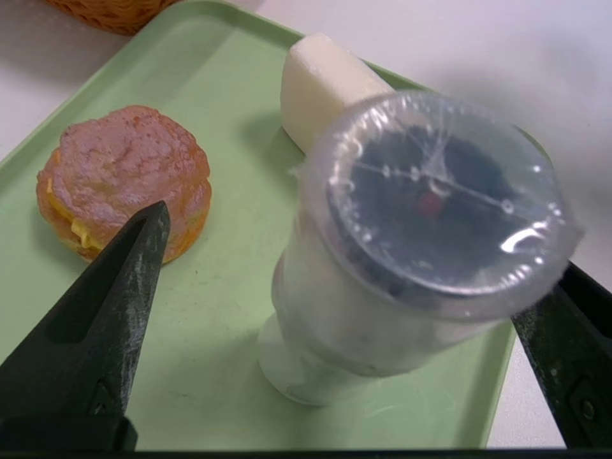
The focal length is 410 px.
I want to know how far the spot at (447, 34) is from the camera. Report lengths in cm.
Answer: roughly 30.8 centimetres
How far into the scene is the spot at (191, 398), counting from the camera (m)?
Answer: roughly 0.178 metres
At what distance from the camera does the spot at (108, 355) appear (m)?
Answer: roughly 0.077 metres
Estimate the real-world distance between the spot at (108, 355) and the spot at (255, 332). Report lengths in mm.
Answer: roughly 120 millimetres
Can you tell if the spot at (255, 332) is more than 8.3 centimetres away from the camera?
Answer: yes
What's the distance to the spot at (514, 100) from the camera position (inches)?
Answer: roughly 11.2 inches
